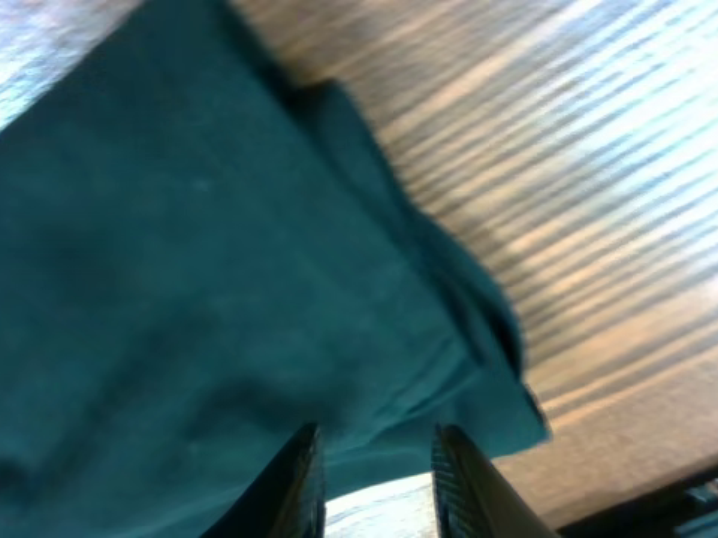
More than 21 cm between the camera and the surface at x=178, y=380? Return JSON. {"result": false}
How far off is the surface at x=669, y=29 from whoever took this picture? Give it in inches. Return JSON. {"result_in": 4.4}
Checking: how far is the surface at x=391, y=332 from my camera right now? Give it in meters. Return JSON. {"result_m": 0.150}
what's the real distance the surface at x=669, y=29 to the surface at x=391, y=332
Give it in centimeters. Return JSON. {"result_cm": 10.8}
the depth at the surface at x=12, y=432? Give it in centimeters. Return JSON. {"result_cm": 16.6}
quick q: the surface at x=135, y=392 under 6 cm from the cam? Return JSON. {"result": false}
